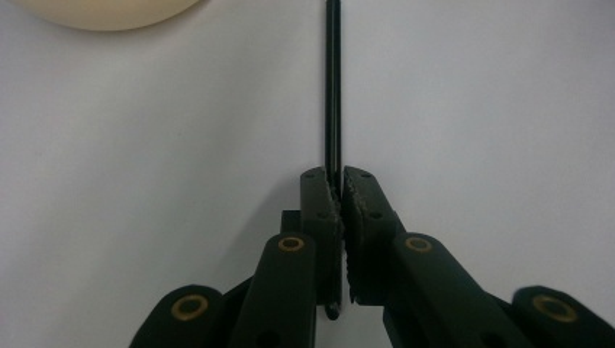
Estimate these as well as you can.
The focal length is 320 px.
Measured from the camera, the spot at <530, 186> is 113 mm away.
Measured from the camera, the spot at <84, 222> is 112 mm away.
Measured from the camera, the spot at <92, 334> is 106 mm away.
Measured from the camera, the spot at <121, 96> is 119 mm away.
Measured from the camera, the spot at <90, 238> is 111 mm away.
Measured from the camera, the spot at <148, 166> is 115 mm away.
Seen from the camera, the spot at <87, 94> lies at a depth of 119 mm.
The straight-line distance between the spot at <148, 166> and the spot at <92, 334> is 60 mm.
